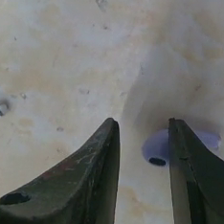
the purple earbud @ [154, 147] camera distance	161mm
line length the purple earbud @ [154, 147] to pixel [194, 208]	87mm
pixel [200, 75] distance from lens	151mm
